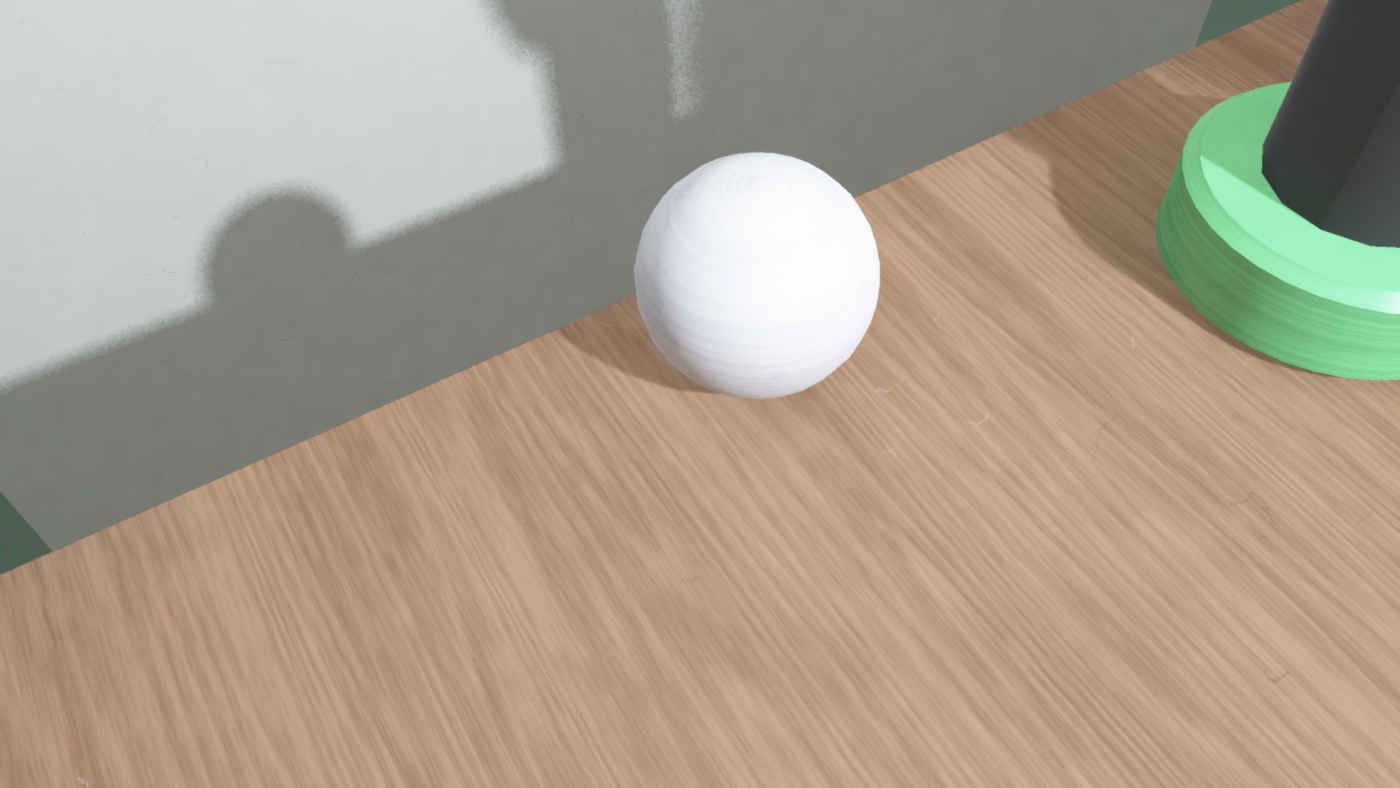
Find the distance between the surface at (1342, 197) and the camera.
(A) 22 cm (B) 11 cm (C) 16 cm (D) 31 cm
D
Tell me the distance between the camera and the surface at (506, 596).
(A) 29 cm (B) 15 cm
A
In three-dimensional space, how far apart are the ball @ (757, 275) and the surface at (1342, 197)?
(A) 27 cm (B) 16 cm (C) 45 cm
B
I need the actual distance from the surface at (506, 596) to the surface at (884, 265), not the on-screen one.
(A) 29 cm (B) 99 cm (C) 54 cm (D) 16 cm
D
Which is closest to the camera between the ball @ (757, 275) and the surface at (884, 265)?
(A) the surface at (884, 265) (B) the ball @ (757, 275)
B
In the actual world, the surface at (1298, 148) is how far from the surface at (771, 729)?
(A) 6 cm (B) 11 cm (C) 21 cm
C
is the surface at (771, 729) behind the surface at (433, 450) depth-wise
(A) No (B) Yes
A
